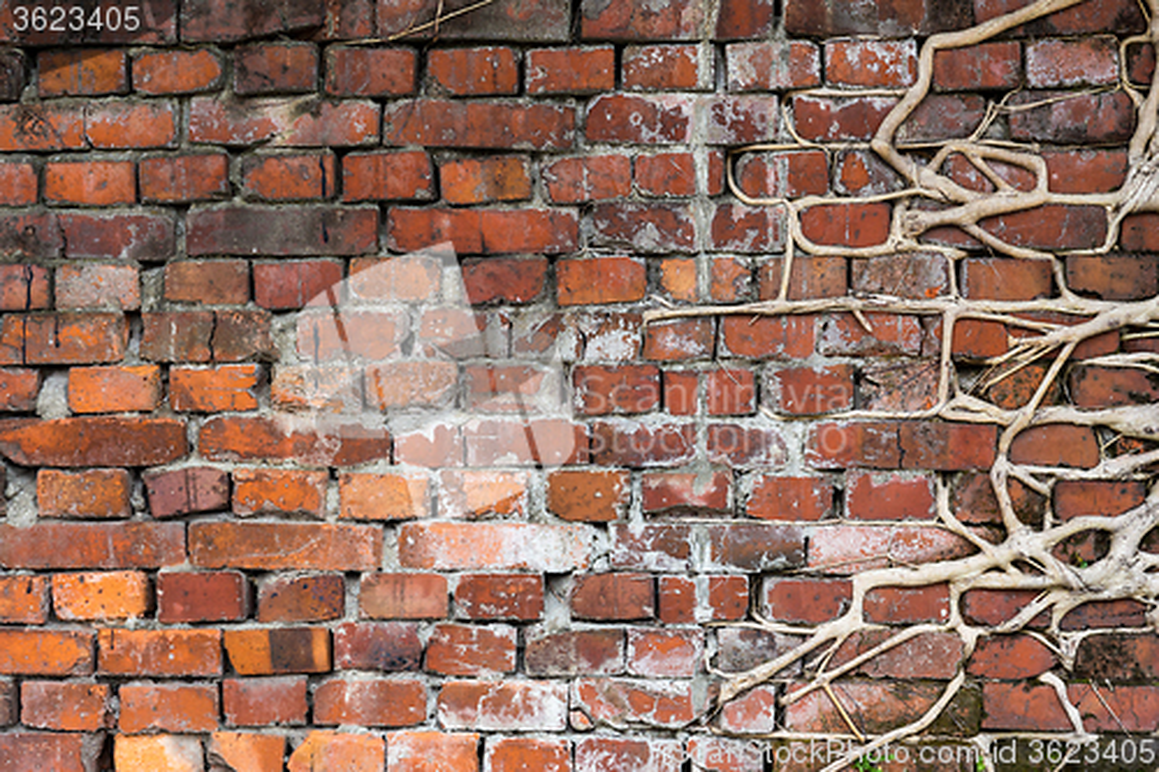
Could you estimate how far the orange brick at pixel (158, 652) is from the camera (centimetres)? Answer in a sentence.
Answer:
The orange brick at pixel (158, 652) has a depth from the camera of 93.2 centimetres.
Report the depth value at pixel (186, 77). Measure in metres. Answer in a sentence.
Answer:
Pixel (186, 77) has a depth from the camera of 0.935 metres.
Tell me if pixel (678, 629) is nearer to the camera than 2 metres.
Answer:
Yes.
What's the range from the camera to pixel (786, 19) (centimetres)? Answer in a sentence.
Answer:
Along the camera's viewing axis, pixel (786, 19) is 91.2 centimetres out.
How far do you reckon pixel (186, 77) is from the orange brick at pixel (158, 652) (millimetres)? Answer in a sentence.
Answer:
The direct distance between pixel (186, 77) and the orange brick at pixel (158, 652) works out to 669 millimetres.
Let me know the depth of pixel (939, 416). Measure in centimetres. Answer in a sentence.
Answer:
In this image, the depth of pixel (939, 416) is roughly 91.3 centimetres.
